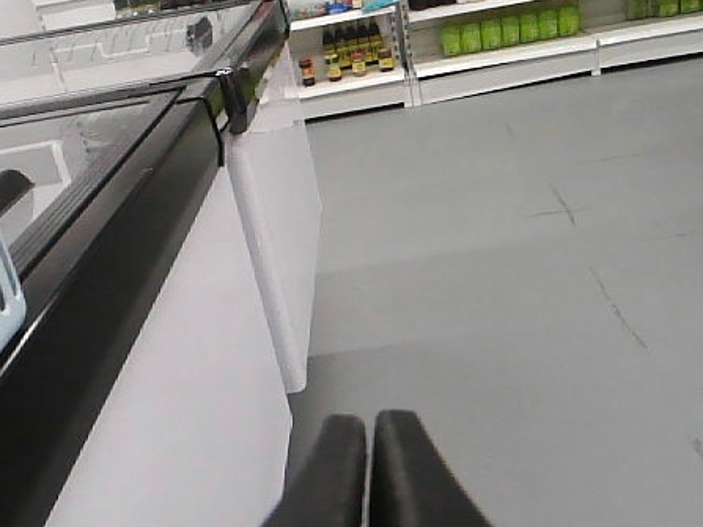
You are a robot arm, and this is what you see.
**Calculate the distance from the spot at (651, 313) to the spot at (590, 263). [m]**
0.31

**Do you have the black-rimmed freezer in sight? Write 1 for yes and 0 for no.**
1

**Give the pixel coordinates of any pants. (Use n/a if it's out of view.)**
n/a

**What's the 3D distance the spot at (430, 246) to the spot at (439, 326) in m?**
0.49

